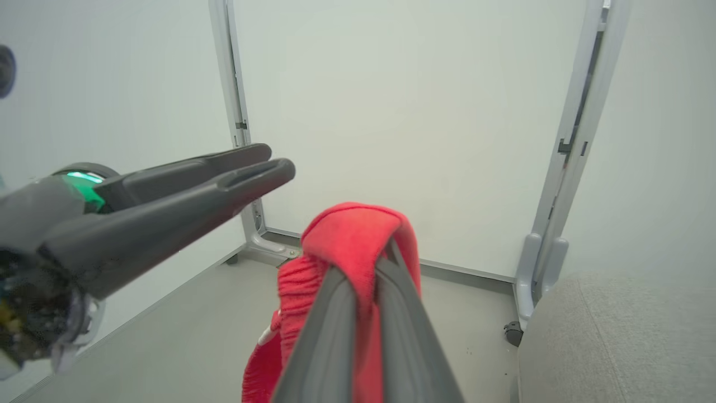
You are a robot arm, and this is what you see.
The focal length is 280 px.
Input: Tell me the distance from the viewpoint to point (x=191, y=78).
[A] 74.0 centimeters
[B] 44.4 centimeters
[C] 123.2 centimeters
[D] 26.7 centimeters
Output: A
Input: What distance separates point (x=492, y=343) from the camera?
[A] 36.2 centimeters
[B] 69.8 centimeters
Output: B
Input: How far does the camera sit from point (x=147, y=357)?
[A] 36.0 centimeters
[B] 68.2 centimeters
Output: B
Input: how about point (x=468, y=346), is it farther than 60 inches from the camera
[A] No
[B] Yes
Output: A
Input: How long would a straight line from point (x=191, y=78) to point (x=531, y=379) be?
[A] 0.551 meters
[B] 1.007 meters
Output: B
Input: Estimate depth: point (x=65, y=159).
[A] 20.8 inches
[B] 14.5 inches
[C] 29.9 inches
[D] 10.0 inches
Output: A
